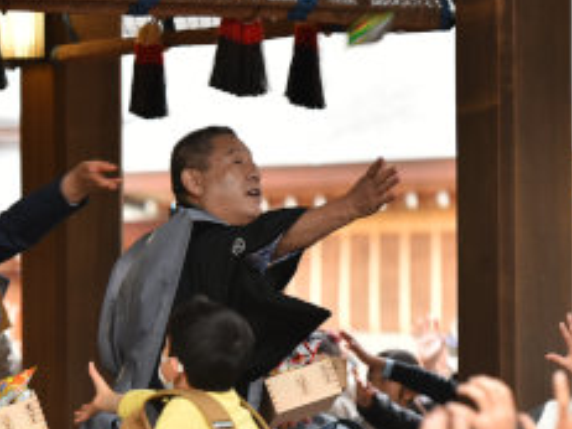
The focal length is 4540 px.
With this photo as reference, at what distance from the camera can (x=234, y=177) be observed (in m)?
12.0

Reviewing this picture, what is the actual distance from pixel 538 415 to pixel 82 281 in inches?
205

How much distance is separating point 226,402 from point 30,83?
6222mm

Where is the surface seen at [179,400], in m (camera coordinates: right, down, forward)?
(-0.23, 0.41, 10.00)

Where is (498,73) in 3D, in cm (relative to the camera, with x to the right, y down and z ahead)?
(56, -37, 1187)

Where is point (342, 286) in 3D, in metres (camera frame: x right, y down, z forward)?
(0.45, 0.57, 36.13)

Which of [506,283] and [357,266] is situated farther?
[357,266]

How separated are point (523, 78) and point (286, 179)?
2390cm

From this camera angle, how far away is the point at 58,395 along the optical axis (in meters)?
16.0

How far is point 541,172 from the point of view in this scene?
467 inches

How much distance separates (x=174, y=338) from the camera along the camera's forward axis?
10189 millimetres

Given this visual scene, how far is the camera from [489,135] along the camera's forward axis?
11905mm

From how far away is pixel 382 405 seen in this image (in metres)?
12.9

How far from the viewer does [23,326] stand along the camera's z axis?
16.3 m

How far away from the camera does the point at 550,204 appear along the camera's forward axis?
1185 cm

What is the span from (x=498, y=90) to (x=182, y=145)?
33.5 inches

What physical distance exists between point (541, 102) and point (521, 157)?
18 cm

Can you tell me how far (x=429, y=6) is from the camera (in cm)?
1265

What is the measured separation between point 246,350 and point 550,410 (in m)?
1.09
